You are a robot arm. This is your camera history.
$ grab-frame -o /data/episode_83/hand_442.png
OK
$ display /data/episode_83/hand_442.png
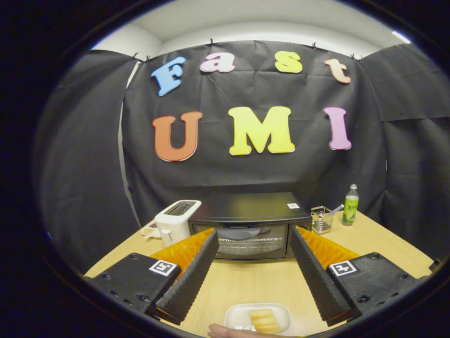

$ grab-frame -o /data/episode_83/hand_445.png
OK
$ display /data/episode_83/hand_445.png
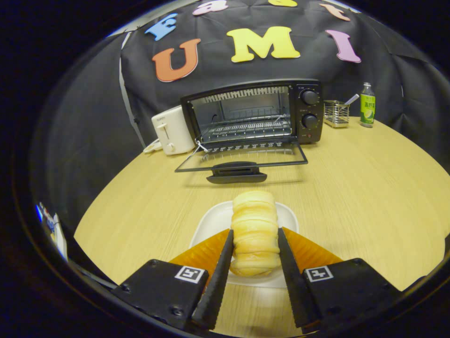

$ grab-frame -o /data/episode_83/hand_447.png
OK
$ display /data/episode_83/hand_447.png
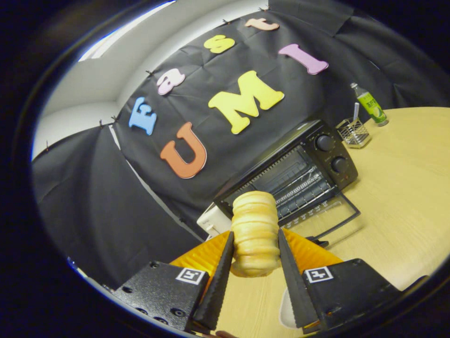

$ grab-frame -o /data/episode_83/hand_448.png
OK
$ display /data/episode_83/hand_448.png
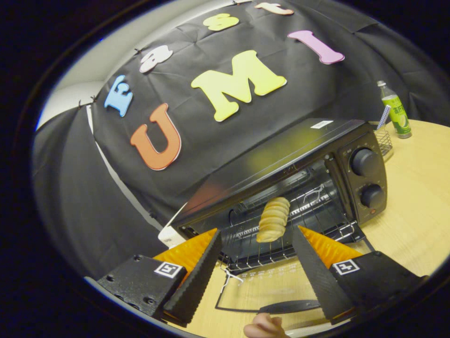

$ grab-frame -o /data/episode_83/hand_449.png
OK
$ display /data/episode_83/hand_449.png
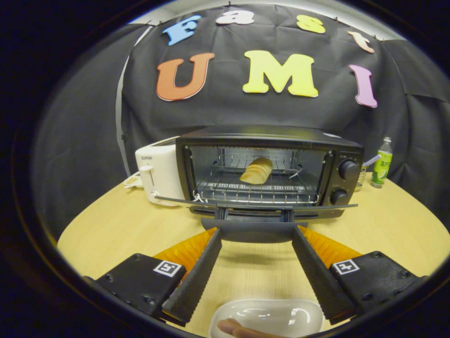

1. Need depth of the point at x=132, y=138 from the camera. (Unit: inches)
About 29.4 in.
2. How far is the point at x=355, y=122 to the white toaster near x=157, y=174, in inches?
Straight line: 32.9 in.
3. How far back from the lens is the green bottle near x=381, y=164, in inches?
The green bottle near x=381, y=164 sits about 12.1 in away.
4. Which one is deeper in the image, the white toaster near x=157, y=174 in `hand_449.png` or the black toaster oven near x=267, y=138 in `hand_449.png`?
My answer is the white toaster.
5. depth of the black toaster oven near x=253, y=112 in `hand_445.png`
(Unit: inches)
The black toaster oven near x=253, y=112 in `hand_445.png` sits about 20.5 in away.
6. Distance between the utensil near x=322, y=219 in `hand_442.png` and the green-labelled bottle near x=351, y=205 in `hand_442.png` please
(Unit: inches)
About 5.8 in apart.
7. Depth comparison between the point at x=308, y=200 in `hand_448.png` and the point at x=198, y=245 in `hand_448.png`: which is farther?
The point at x=308, y=200 in `hand_448.png`, I'd say.
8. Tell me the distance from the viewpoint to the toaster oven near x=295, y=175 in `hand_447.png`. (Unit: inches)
Maybe 19.5 in.
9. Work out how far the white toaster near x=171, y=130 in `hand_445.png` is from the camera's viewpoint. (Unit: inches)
17.1 in.
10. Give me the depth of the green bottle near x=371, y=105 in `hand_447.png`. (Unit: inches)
Looks like 11.5 in.
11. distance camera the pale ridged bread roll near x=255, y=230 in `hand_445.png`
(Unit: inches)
Roughly 4.9 in from the viewpoint.
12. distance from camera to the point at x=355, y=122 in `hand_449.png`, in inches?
20.2 in, roughly.
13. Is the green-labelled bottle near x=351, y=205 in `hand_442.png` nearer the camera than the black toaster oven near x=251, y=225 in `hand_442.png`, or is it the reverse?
The black toaster oven is the nearer one.
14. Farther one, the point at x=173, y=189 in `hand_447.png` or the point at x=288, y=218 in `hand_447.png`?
The point at x=173, y=189 in `hand_447.png` is farther.
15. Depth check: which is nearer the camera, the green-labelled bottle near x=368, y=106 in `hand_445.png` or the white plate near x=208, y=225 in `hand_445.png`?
That's the white plate.
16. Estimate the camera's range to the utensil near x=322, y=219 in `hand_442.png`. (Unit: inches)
Approximately 18.1 in.
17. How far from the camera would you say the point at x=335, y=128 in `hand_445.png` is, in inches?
Depth: 16.7 in.
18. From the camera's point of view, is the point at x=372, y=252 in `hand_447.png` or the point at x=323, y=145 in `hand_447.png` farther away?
Looks like the point at x=323, y=145 in `hand_447.png`.
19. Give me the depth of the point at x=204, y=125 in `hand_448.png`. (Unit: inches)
25.0 in from the camera.
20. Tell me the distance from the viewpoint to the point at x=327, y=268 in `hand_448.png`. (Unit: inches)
2.2 in from the camera.
